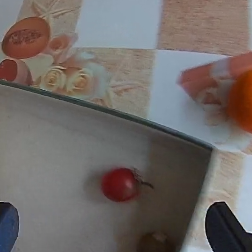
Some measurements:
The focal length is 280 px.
How wide is the red tomato at pixel (x=120, y=184) where the fingers would close on it, in mm?

About 24 mm across.

How far into the scene is the red tomato at pixel (x=120, y=184), counting from the camera, in mm?

163 mm.

